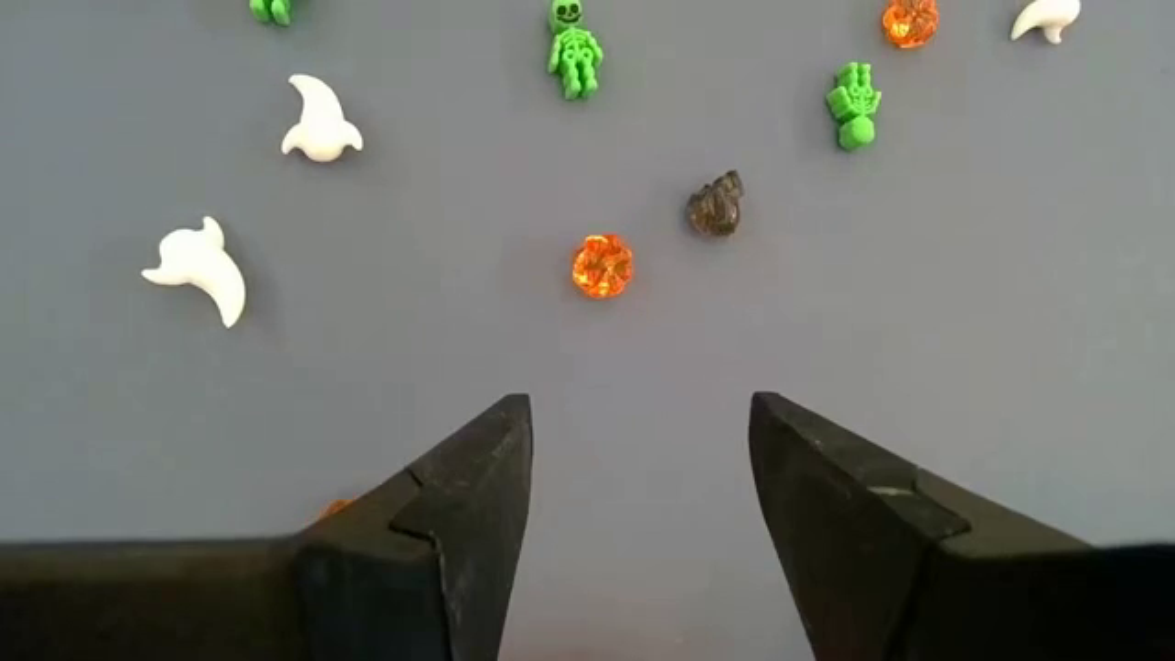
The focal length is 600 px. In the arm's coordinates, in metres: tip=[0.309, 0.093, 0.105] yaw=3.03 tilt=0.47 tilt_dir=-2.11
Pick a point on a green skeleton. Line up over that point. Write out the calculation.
Green skeleton: at (577, 54)
Going straight down, the gripper lands at: (545, 401)
Error right in the picture ≈ 0.008 m
Error up in the picture ≈ 0.126 m
Picture right, in the arm's axes = (cos(yaw), sin(yaw)) = (cos(3.03), sin(3.03)) = (-0.994, 0.111)
Picture up, in the arm's axes = (-sin(yaw), cos(yaw)) = (-0.111, -0.994)
Move = error right × picture right + error up × picture up = 0.008 × (-0.994, 0.111) + 0.126 × (-0.111, -0.994) = (-0.022, -0.124) m
New position = tip + move = (0.309, 0.093) + (-0.022, -0.124) = (0.287, -0.031) m
Length of the move = √((-0.022)² + (-0.124)²) = 0.126 m
Lined up before moving (within 0.02 m)? 0.126 ≥ 0.02, so no
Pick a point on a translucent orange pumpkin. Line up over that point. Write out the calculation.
Translucent orange pumpkin: at (907, 28)
Going straight down, the gripper lands at: (545, 401)
Error right in the picture ≈ 0.158 m
Error up in the picture ≈ 0.161 m
Picture right, in the arm's axes = (cos(yaw), sin(yaw)) = (cos(3.03), sin(3.03)) = (-0.994, 0.111)
Picture up, in the arm's axes = (-sin(yaw), cos(yaw)) = (-0.111, -0.994)
Move = error right × picture right + error up × picture up = 0.158 × (-0.994, 0.111) + 0.161 × (-0.111, -0.994) = (-0.175, -0.142) m
New position = tip + move = (0.309, 0.093) + (-0.175, -0.142) = (0.134, -0.049) m
Length of the move = √((-0.175)² + (-0.142)²) = 0.225 m
Lined up before moving (within 0.02 m)? 0.225 ≥ 0.02, so no
